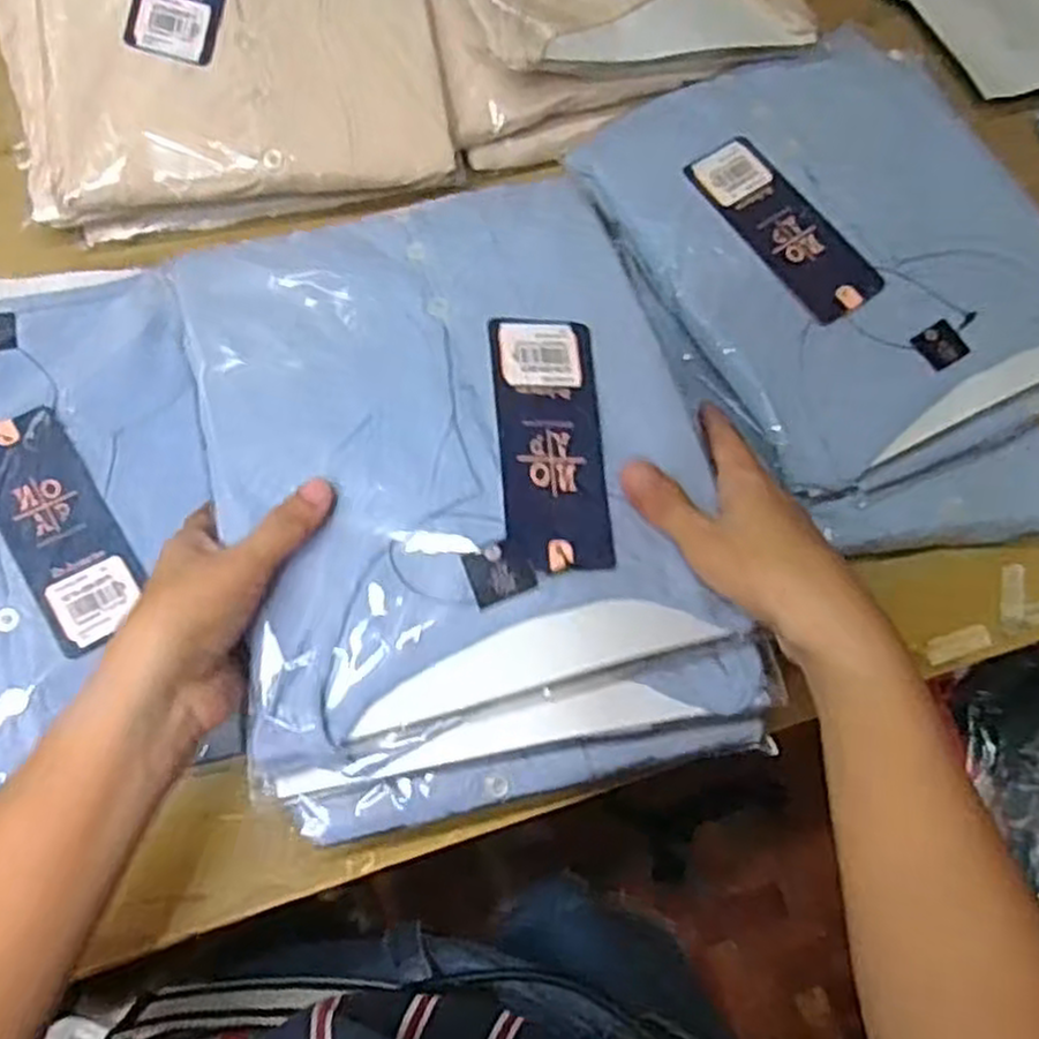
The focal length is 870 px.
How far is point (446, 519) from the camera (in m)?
0.361
